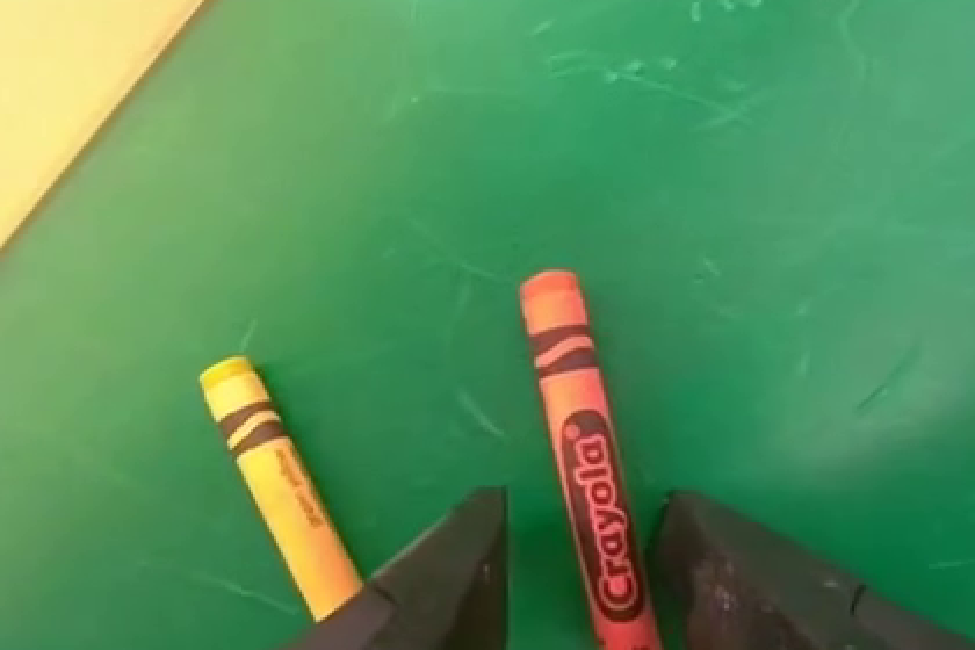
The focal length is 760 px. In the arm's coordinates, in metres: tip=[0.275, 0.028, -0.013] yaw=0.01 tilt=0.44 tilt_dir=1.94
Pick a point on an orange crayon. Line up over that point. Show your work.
Orange crayon: pixel (579, 419)
Going straight down, the gripper lands at: (596, 521)
Offset right in the image: about -0.002 m
Offset up in the image: about 0.014 m
Image right, in the arm's axes = (cos(yaw), sin(yaw)) = (cos(0.01), sin(0.01)) = (1.000, 0.010)
Image up, in the arm's axes = (-sin(yaw), cos(yaw)) = (-0.010, 1.000)
Move = offset right * image right + offset up * image up = -0.002 * (1.000, 0.010) + 0.014 * (-0.010, 1.000) = (-0.002, 0.014) m
Target = tip + move = (0.275, 0.028) + (-0.002, 0.014) = (0.273, 0.042) m
Distance to move = sqrt((-0.002)^2 + 0.014^2) = 0.014 m
Lined up already (within 0.02 m)? 0.014 < 0.02, so yes
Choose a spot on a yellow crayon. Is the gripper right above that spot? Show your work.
Yellow crayon: pixel (326, 579)
Going straight down, the gripper lands at: (596, 521)
Offset right in the image: about -0.039 m
Offset up in the image: about -0.009 m
Image right, in the arm's axes = (cos(yaw), sin(yaw)) = (cos(0.01), sin(0.01)) = (1.000, 0.010)
Image up, in the arm's axes = (-sin(yaw), cos(yaw)) = (-0.010, 1.000)
Move = offset right * image right + offset up * image up = -0.039 * (1.000, 0.010) + (-0.009) * (-0.010, 1.000) = (-0.039, -0.009) m
Target = tip + move = (0.275, 0.028) + (-0.039, -0.009) = (0.236, 0.019) m
Distance to move = sqrt((-0.039)^2 + (-0.009)^2) = 0.040 m
Lined up (within 0.02 m)? 0.040 >= 0.02, so no
